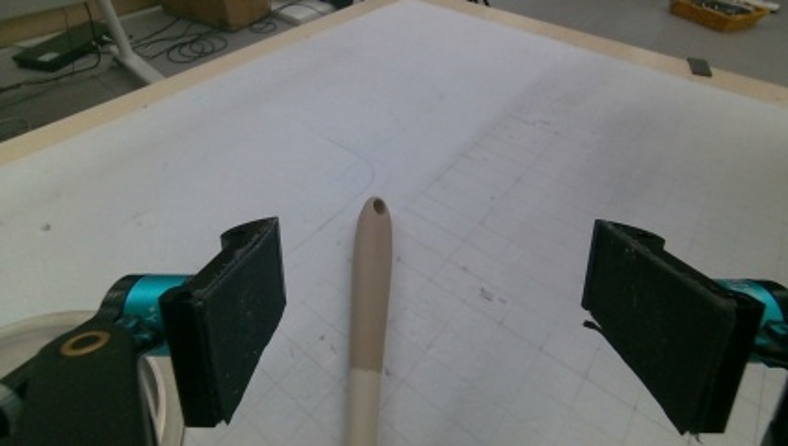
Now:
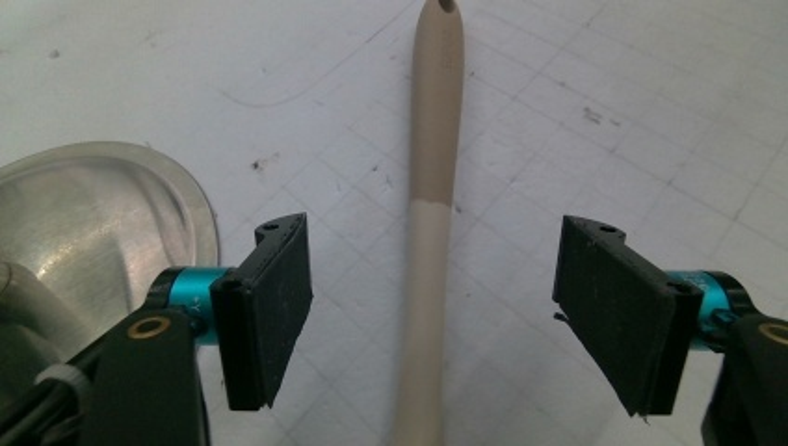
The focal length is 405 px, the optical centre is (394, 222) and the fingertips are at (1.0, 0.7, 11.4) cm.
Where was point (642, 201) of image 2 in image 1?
[522, 364]
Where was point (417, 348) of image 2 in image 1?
out of view
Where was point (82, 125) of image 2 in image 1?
[64, 295]
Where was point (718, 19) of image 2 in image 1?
[566, 223]
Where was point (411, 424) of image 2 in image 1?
out of view
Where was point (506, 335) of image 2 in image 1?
out of view
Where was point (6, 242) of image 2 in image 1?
out of view
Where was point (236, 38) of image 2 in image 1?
[213, 220]
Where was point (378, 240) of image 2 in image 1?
[323, 401]
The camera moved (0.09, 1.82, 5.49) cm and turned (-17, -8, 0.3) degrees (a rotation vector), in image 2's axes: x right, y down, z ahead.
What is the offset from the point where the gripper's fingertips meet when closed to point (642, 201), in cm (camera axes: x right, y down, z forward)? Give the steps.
Match in image 1: (522, 364)
Lens distortion: small
With the camera's turn undone = (522, 364) rotated by (17, 8, -0.3) degrees = (579, 242)
Parallax in x = 579 - 642 = -63 px
Pixels from centre = 579 - 394 = 185 px
Depth = (focal length * move right - pixels from centre * move ahead) / parallax = (405 * 0.09 - 185 * 5.49) / (-63) = (36.45 - 1015.65) / (-63) = -979.2 / (-63) = 15.5 cm
Right of the camera = (x - centre x) * depth / focal length = (642 - 394) * 15.5 / 405 = 9.5 cm
Down from the camera = (y - centre y) * depth / focal length = (201 - 222) * 15.5 / 405 = -0.8 cm
Offset = (right, down, depth) - fingertips = (9.5, -0.8, 15.5) - (1.0, 0.7, 11.4) = (8.5, -1.5, 4.1) cm
Between the fingers? no
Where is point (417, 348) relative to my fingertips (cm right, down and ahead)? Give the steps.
Match in image 1: out of view, so can't triangulate
Depth ~ 13.5 cm
Right of the camera = (x - centre x) * depth / focal length = (417 - 394) * 13.5 / 405 = 0.8 cm
Down from the camera = (y - centre y) * depth / focal length = (348 - 222) * 13.5 / 405 = 4.2 cm
Offset = (right, down, depth) - fingertips = (0.8, 4.2, 13.5) - (1.0, 0.7, 11.4) = (-0.2, 3.5, 2.1) cm
Between the fingers? no
